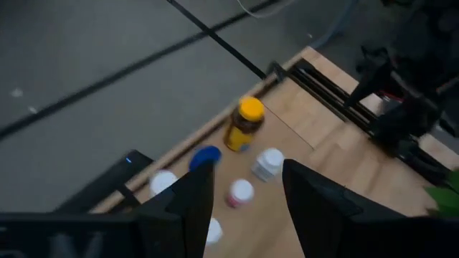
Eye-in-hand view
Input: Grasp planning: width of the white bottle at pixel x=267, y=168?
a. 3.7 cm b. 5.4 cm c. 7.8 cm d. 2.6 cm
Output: b.
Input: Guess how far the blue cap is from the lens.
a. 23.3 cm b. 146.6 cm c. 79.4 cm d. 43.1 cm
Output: d.
